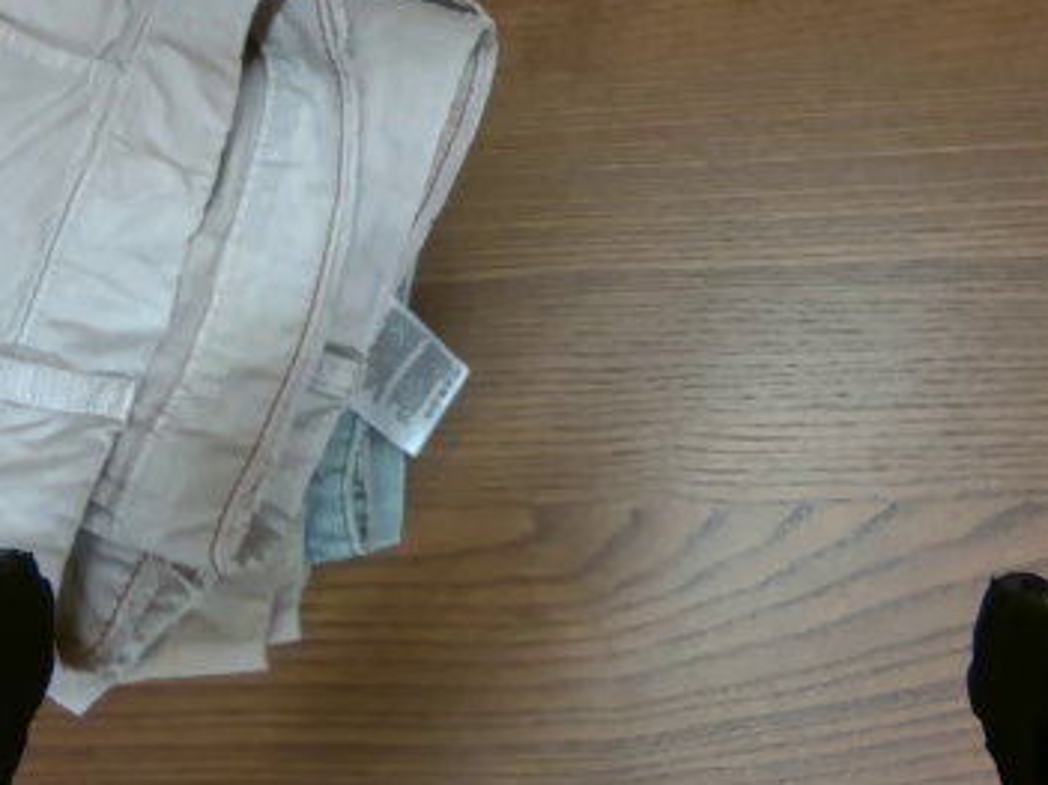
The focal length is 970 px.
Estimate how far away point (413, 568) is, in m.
0.361
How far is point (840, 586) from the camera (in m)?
0.352
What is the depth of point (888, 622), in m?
0.348
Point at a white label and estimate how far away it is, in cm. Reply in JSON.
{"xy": [413, 371], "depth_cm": 32.8}
